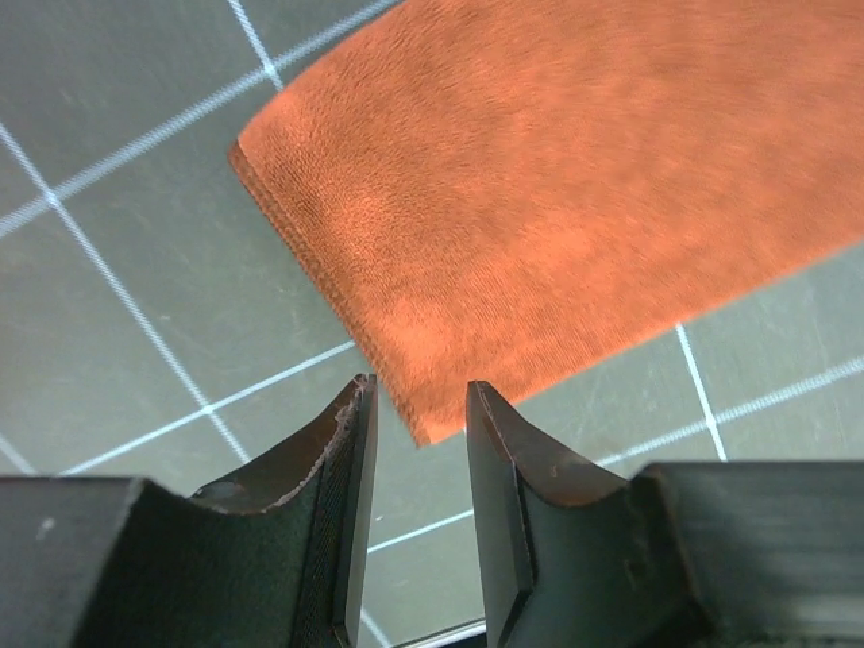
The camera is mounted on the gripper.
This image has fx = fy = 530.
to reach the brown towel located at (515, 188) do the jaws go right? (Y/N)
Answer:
Y
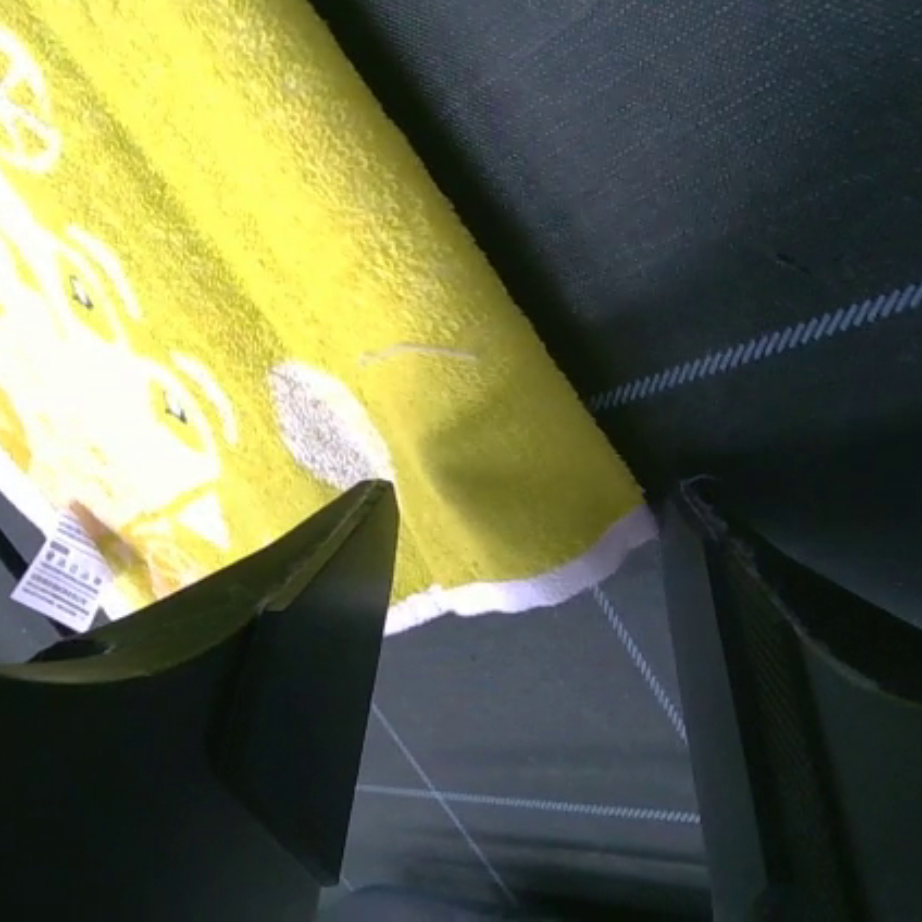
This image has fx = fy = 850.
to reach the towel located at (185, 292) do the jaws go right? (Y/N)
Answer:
N
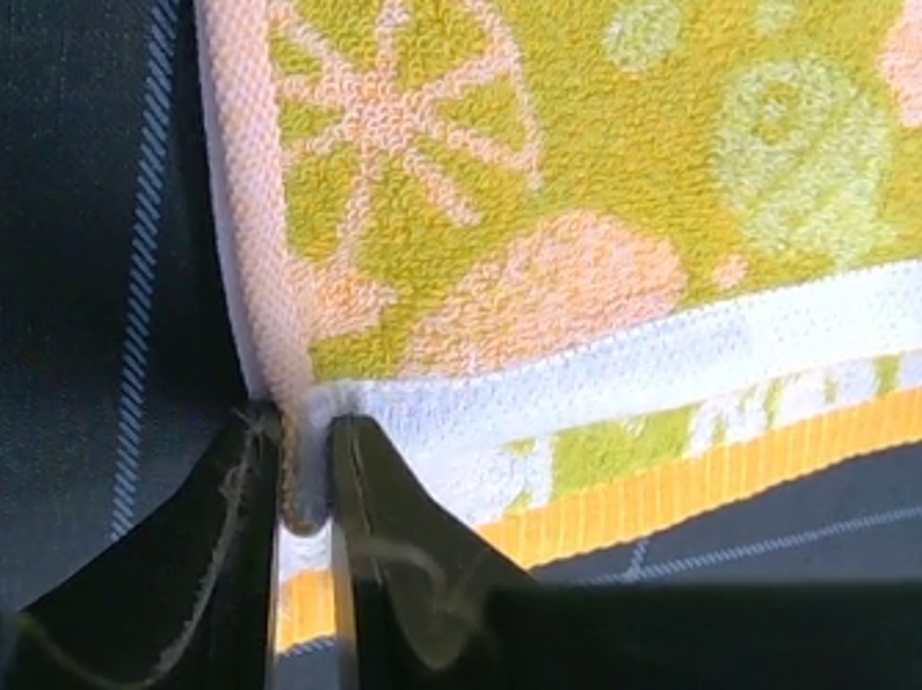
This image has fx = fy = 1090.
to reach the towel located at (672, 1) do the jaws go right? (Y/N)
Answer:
Y
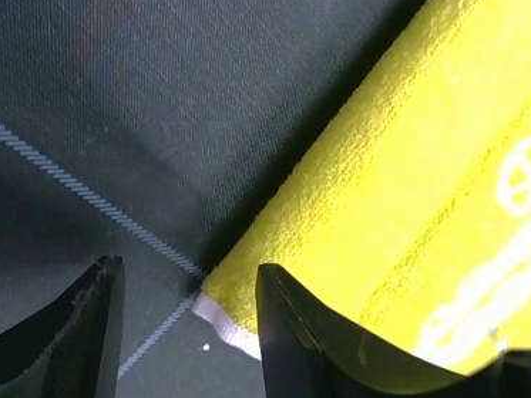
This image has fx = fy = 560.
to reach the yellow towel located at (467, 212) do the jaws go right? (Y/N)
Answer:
Y
